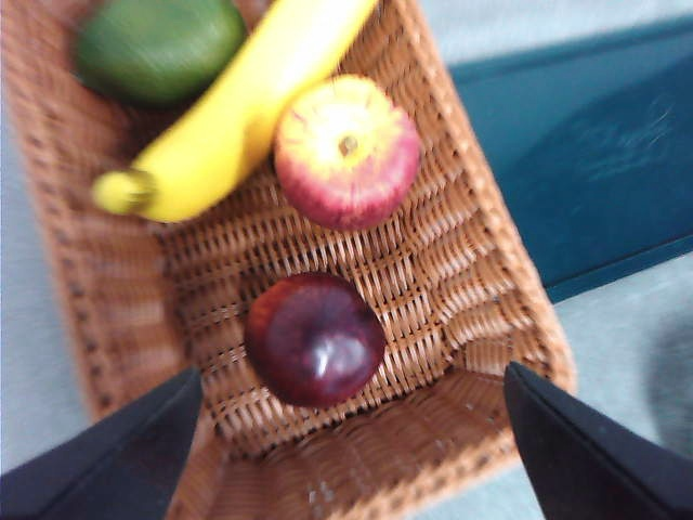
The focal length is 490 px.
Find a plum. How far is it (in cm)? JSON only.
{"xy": [315, 339], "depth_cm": 19.9}
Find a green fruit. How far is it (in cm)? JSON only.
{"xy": [157, 46], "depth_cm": 23.2}
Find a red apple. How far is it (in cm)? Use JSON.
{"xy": [347, 152], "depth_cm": 22.0}
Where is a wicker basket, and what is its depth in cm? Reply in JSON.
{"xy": [476, 249], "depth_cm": 24.5}
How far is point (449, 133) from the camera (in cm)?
24.6
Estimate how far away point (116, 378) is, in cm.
19.2
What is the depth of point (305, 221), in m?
0.28
